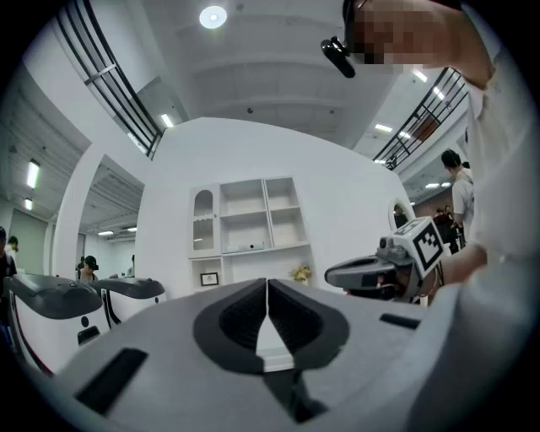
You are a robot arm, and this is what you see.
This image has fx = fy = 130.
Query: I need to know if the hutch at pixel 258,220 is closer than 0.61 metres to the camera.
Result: No.
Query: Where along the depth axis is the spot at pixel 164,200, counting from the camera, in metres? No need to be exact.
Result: 1.3 metres.
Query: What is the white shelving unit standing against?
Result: A white wall.
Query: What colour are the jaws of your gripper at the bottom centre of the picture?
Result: The gripper jaws are black.
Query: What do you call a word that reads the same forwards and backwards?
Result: A word that reads the same in both directions is called a palindrome.
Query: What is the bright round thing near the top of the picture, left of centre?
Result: It is a round ceiling light.
